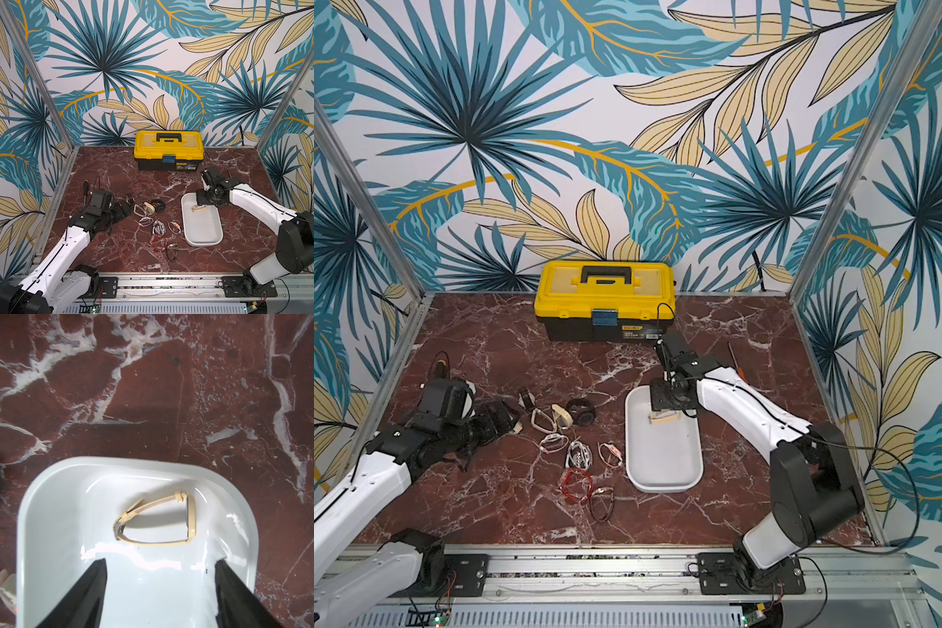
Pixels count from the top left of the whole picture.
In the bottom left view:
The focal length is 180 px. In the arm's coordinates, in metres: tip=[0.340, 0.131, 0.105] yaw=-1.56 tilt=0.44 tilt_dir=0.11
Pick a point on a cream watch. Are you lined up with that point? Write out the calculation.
Cream watch: at (192, 521)
Where the gripper would land: (162, 520)
Gap right in the image: about 0.025 m
Gap up in the image: about 0.009 m
Image right, in the arm's axes = (cos(yaw), sin(yaw)) = (cos(-1.56), sin(-1.56)) = (0.011, -1.000)
Image up, in the arm's axes = (-sin(yaw), cos(yaw)) = (1.000, 0.011)
Move = gap right * image right + gap up * image up = 0.025 * (0.011, -1.000) + 0.009 * (1.000, 0.011) = (0.009, -0.025) m
New position = tip + move = (0.340, 0.131) + (0.009, -0.025) = (0.349, 0.106) m
Distance to move = sqrt(0.009^2 + (-0.025)^2) = 0.027 m
Lined up (within 0.02 m)? 0.027 >= 0.02, so no
